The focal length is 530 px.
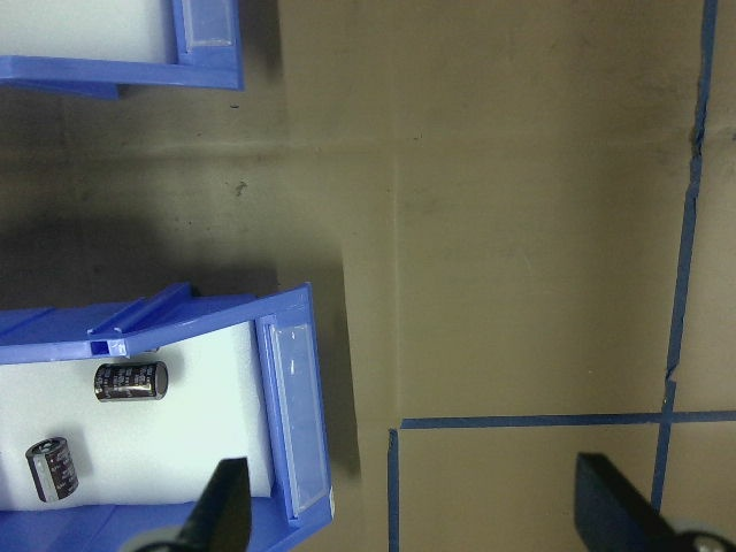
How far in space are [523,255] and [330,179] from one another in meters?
0.166

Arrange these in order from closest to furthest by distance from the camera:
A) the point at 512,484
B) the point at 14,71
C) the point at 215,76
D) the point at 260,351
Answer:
the point at 14,71, the point at 215,76, the point at 260,351, the point at 512,484

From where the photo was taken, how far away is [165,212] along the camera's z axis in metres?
0.423

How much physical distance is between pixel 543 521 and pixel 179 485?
1.067 ft

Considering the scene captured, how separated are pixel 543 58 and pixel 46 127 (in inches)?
14.97

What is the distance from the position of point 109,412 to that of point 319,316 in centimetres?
18.6

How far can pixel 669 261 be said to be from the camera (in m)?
0.427

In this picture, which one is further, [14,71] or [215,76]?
[215,76]

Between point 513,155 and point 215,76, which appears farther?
point 513,155

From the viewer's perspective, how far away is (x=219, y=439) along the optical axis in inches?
17.23

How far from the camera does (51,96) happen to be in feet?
1.321

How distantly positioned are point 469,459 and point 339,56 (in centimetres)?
35.3

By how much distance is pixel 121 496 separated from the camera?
0.448 m

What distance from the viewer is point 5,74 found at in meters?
0.273

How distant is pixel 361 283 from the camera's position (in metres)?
0.436

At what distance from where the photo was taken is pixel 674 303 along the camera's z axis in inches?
17.15

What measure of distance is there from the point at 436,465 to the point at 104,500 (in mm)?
286

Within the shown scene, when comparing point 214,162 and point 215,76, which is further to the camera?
point 214,162

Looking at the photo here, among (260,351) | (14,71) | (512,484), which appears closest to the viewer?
(14,71)

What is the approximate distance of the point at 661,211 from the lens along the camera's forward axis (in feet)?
1.370

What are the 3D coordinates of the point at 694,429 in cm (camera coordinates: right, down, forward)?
(28.1, 13.5, 46.4)

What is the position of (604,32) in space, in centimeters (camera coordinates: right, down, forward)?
(16.9, -17.7, 38.7)

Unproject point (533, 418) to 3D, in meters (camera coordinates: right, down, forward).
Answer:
(0.140, 0.124, 0.463)
